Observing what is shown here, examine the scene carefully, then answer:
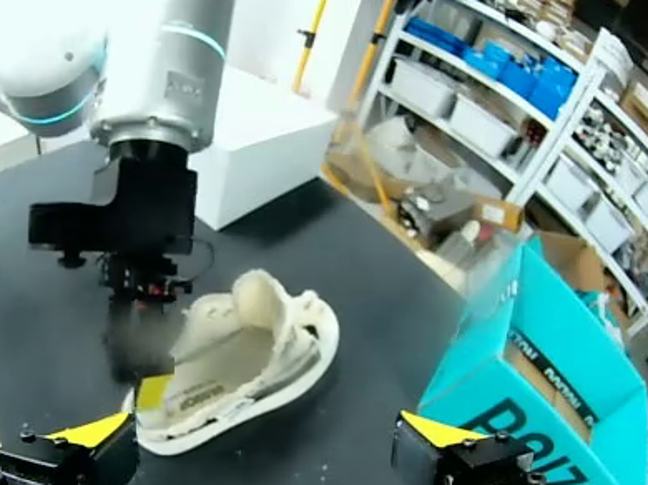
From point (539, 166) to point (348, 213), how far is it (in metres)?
1.770

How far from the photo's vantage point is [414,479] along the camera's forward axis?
0.089 m

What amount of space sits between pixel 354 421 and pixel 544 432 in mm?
228

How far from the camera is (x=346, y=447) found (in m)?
0.340

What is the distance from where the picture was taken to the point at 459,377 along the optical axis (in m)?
0.351

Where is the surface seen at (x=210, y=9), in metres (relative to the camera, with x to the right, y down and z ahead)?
(-0.076, -0.183, 0.216)

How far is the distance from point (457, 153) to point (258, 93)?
7.174 ft

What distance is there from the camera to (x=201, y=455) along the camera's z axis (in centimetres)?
28.0

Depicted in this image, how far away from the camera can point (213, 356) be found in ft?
1.051

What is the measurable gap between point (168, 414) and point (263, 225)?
0.345 metres

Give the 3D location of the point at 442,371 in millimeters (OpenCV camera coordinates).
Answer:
(165, 166, 432)

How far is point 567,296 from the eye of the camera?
487mm

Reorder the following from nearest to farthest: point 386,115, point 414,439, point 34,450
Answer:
point 34,450 < point 414,439 < point 386,115

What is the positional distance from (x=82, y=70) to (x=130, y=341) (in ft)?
0.700

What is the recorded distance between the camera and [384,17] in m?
1.732

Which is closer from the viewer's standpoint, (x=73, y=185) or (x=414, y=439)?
(x=414, y=439)

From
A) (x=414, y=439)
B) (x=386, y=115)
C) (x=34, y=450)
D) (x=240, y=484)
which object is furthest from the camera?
(x=386, y=115)

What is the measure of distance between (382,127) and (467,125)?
0.781 m

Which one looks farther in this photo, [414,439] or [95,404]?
[95,404]

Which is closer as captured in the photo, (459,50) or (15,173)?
(15,173)

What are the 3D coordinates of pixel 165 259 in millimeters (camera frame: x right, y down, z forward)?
(-104, 10, 215)

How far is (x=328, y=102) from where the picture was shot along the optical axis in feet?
7.500

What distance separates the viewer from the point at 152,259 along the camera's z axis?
21.0cm
